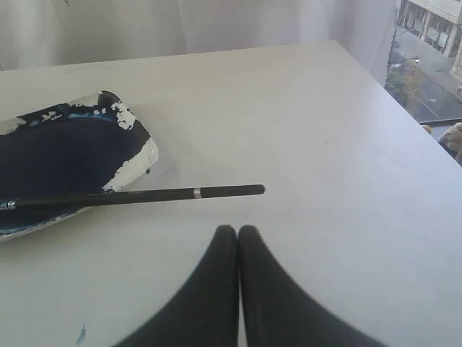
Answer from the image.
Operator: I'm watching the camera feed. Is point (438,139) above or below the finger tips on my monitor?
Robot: Above.
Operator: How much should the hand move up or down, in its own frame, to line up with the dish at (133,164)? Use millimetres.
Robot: 73 millimeters down.
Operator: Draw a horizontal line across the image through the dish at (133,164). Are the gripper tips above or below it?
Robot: Below.
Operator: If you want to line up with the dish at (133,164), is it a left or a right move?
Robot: Left.
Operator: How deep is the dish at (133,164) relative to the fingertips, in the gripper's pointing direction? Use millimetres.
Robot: 275 millimeters.
